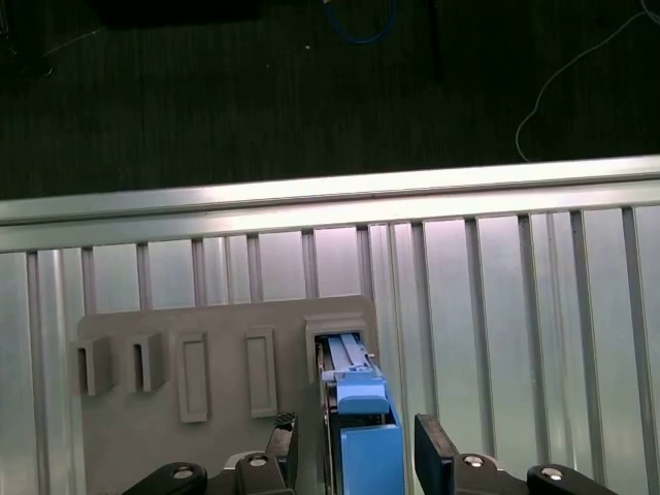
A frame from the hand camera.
Input: Which sits in front relative to the camera, the spot at pixel (28, 347) or the spot at pixel (427, 149)?
Output: Looks like the spot at pixel (28, 347).
Input: Give me the range from the camera to the spot at pixel (80, 32). Report lengths in centimetres.
Output: It's 111.1 cm away.
Input: What depth would a depth sensor at the camera report for the spot at pixel (188, 205) (centimetres)?
Output: The spot at pixel (188, 205) sits about 29.0 cm away.
Input: Estimate, in the real 3D scene, the distance from the spot at pixel (188, 205) to the spot at pixel (28, 347). Report lengths in centimetres.
Output: About 15.0 cm, straight-line.
Input: camera to the spot at pixel (515, 207) distance pls
Report lengths in centimetres.
Output: Estimated at 29.9 cm.
Input: What is the distance between the camera and the spot at pixel (58, 446) (centimetres)?
Output: 28.4 cm, roughly.
